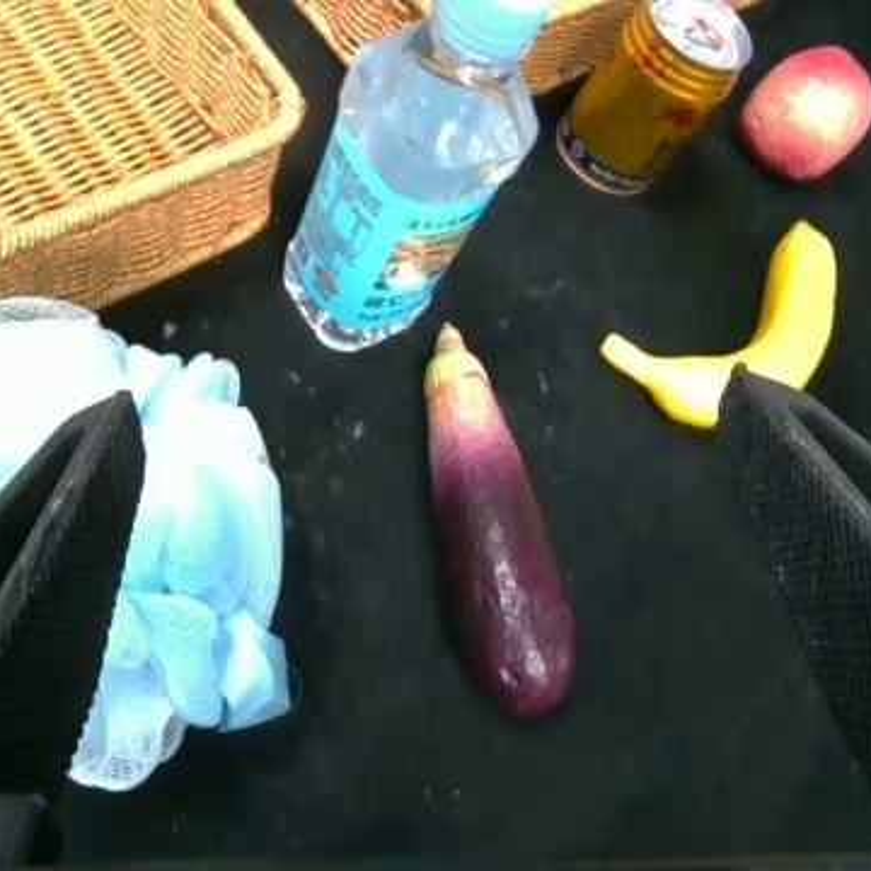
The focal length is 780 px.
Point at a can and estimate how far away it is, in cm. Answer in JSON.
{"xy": [664, 76], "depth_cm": 38.8}
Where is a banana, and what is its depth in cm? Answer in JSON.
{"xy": [685, 378], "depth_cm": 37.9}
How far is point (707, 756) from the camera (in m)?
0.32
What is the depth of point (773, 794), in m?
0.32
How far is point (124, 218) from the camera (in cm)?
28.3
